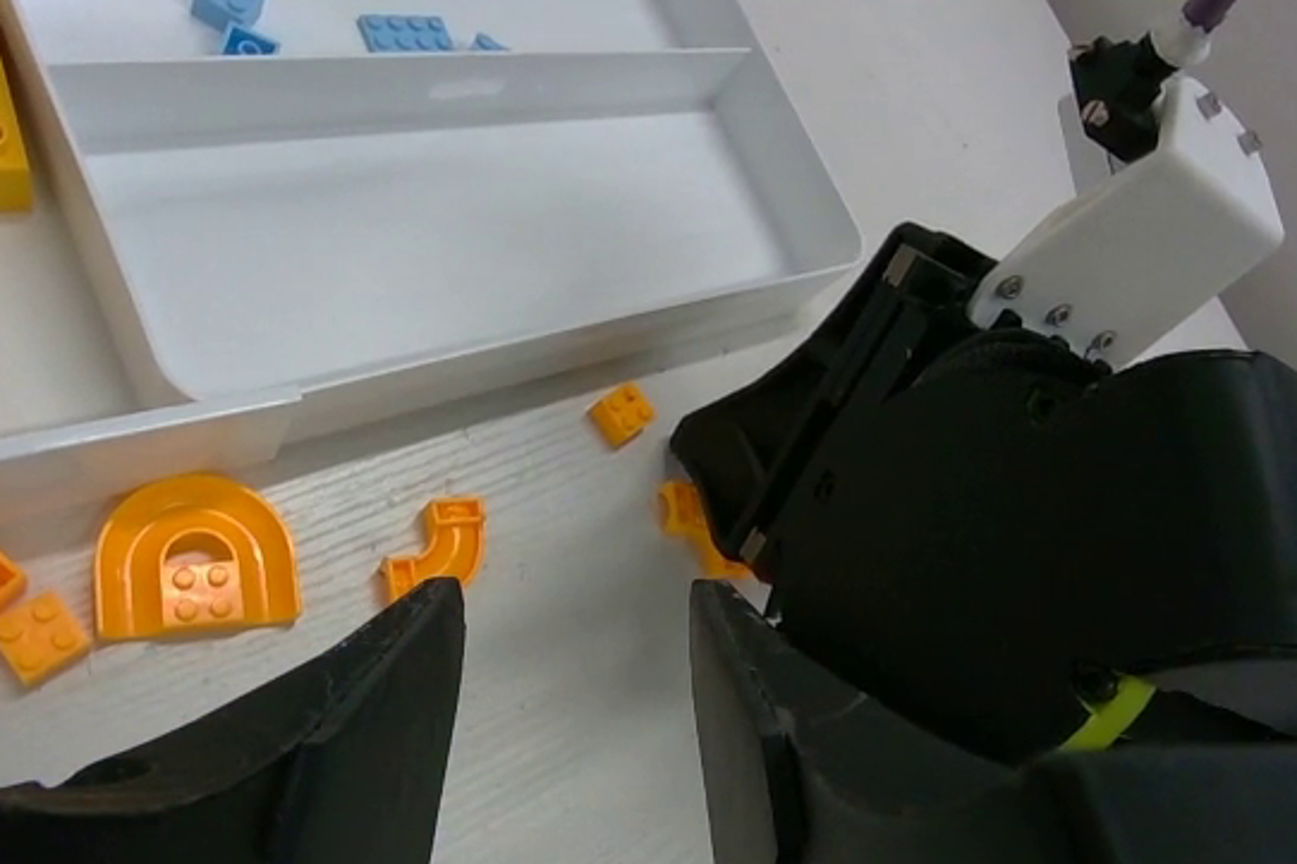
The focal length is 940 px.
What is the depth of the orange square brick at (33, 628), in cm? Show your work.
Real size ≈ 1.7 cm
Edges: (19, 607), (60, 668)
Size in the image = √((60 − 19)² + (668 − 607)²) = 73 px
Depth = focal length × real size ÷ size in the image = 940 × 1.7 ÷ 73 = 21.9 cm
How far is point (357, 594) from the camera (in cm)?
26.2
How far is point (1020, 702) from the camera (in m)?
0.12
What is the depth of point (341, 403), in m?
0.25
